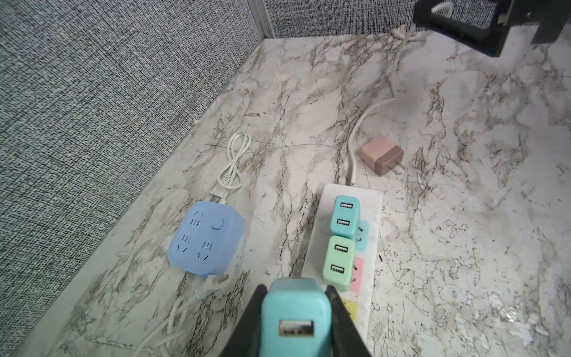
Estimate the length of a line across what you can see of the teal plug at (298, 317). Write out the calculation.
Actual size: about 2.5 cm
Endpoints: (261, 317), (331, 317)
Size in pixels = 331 - 261 = 70 px
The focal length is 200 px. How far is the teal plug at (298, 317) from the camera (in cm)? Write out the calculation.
Distance = focal length * actual size / size in pixels = 200 * 2.5 / 70 = 7.1 cm
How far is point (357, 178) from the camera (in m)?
0.30
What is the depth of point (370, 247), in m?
0.22
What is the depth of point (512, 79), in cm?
31.4
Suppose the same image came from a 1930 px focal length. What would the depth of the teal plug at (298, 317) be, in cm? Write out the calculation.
Distance = focal length * actual size / size in pixels = 1930 * 2.5 / 70 = 68.9 cm
